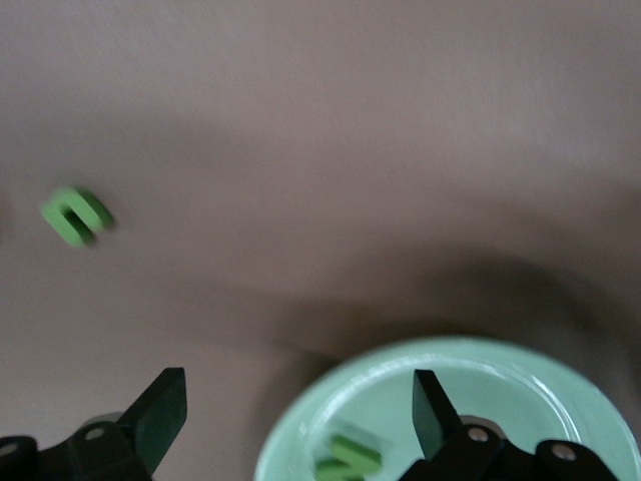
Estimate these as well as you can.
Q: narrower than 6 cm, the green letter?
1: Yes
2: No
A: 1
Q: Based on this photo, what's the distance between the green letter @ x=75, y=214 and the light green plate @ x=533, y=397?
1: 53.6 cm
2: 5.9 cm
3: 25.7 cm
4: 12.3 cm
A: 3
